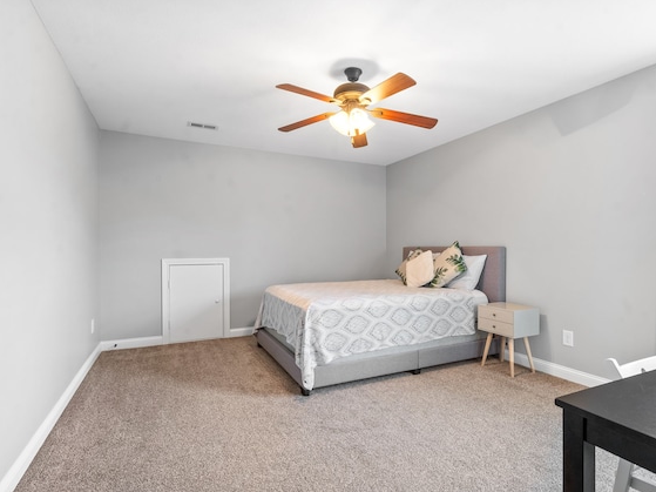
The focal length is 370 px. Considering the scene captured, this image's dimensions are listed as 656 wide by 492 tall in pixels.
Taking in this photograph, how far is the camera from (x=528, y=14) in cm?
203

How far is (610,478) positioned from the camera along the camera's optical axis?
5.59ft

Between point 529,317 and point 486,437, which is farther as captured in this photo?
point 529,317

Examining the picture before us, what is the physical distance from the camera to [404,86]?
229 centimetres

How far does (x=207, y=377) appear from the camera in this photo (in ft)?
10.7

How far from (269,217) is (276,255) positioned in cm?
51

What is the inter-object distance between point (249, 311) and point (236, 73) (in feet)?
9.73

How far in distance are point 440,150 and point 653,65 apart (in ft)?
7.33

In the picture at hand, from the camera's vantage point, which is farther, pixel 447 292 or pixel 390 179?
pixel 390 179

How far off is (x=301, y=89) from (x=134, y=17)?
1013 mm

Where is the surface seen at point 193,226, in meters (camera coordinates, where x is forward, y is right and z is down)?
(4.58, -1.64, -0.24)

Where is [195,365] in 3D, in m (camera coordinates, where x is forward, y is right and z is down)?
(3.58, -1.26, 1.15)

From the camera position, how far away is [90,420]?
8.04 ft

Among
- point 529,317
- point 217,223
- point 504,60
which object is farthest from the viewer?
point 217,223

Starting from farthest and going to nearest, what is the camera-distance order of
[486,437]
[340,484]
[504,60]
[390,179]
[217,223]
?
[390,179] > [217,223] > [504,60] > [486,437] > [340,484]

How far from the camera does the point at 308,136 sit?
170 inches

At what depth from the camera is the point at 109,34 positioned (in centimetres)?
236

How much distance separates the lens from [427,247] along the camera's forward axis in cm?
469

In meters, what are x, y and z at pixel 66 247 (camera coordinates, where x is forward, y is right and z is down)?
(2.76, -1.90, 0.01)

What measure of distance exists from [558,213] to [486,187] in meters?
0.86

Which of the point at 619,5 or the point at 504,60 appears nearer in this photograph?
the point at 619,5

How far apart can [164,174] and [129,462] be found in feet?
10.8

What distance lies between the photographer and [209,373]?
334cm
